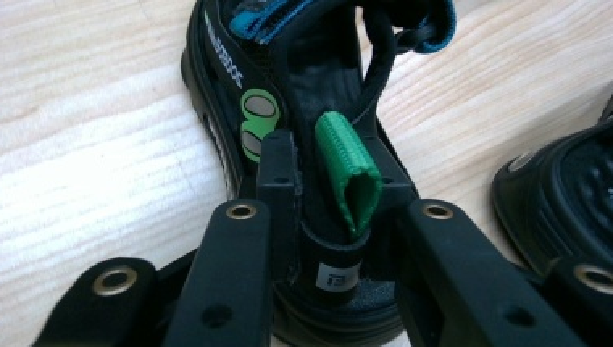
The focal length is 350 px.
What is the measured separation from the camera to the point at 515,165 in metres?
0.17

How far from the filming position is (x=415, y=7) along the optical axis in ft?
0.36

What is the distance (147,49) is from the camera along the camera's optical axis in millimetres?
177

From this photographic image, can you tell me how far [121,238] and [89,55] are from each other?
97 mm

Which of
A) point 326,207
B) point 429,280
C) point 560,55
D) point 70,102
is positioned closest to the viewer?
point 429,280

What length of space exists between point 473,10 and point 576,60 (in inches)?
2.81

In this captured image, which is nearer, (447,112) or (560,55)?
(447,112)

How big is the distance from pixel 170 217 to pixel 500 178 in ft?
0.50

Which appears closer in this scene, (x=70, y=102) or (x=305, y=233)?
(x=305, y=233)

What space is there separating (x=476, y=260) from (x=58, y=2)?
227 millimetres

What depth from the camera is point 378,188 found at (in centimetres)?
8.2

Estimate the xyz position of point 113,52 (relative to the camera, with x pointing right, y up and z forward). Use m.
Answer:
(-0.098, 0.061, 0.172)

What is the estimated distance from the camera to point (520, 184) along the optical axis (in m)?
0.15

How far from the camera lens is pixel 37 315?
12.2 centimetres

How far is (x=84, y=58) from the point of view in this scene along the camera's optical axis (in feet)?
0.55

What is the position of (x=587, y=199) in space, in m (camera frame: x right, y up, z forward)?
(0.112, -0.010, 0.142)

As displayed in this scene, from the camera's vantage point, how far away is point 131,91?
6.50 inches

